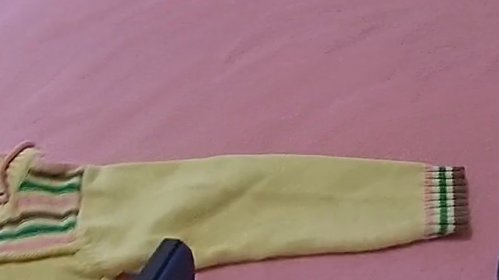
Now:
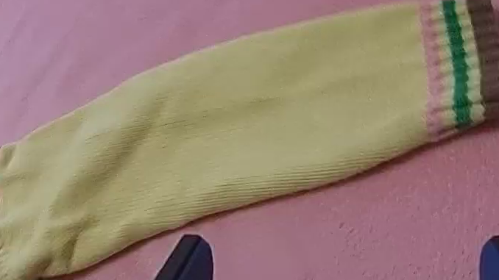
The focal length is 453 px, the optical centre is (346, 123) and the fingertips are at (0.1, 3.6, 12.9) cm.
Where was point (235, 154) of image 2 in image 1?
[307, 224]
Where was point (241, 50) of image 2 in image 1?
[315, 162]
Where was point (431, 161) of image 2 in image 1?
[422, 249]
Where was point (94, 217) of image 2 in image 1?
[189, 240]
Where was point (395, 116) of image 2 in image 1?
[407, 222]
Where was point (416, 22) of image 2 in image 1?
[422, 175]
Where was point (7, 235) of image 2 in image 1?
[96, 234]
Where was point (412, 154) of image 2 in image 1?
[412, 243]
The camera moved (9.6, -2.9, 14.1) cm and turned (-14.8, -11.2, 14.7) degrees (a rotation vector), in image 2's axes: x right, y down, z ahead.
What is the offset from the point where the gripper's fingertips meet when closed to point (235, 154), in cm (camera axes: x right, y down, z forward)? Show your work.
Match in image 1: (307, 224)
Lens distortion: small
Corrected for the turn = (307, 224) rotated by (14.8, 11.2, -14.7) degrees = (407, 102)
Shift in x = 407 − 235 = 172 px
Pixels from centre = 407 − 346 = 61 px
Depth = (focal length × move right − pixels from centre × move ahead) / shift = (453 × 9.6 − 61 × 14.1) / 172 = (4348.8 − 860.1) / 172 = 3488.7 / 172 = 20.3 cm
Right of the camera ≈ -5.1 cm
Down from the camera ≈ 1.5 cm
From the fingertips = (right, down, depth) − fingertips = (-5.1, 1.5, 20.3) − (0.1, 3.6, 12.9) = (-5.2, -2.1, 7.4) cm
Between the fingers? no
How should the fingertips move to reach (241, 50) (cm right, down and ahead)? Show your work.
Match in image 1: (315, 162)
Lens distortion: small
Corrected for the turn = (315, 162) rotated by (14.8, 11.2, -14.7) degrees = (399, 40)
Shift in x = 399 − 241 = 158 px
Pixels from centre = 399 − 346 = 53 px
Depth = (focal length × move right − pixels from centre × move ahead) / shift = (453 × 9.6 − 53 × 14.1) / 158 = (4348.8 − 747.3) / 158 = 3601.5 / 158 = 22.8 cm
Right of the camera ≈ -5.4 cm
Down from the camera ≈ -3.8 cm
From the fingertips = (right, down, depth) − fingertips = (-5.4, -3.8, 22.8) − (0.1, 3.6, 12.9) = (-5.5, -7.4, 9.9) cm
Between the fingers? no
